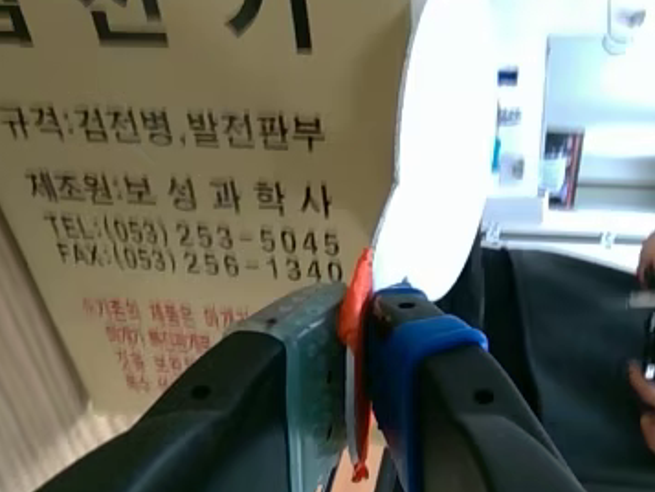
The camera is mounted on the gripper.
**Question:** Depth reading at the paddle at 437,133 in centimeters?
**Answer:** 15.7

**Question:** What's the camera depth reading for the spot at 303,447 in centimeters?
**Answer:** 10.1

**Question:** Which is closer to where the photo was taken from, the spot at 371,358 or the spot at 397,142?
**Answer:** spot at 371,358

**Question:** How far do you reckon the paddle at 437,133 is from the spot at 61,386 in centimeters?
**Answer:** 13.1

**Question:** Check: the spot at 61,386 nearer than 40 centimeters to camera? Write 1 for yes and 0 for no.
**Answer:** 1

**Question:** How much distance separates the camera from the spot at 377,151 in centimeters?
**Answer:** 14.6

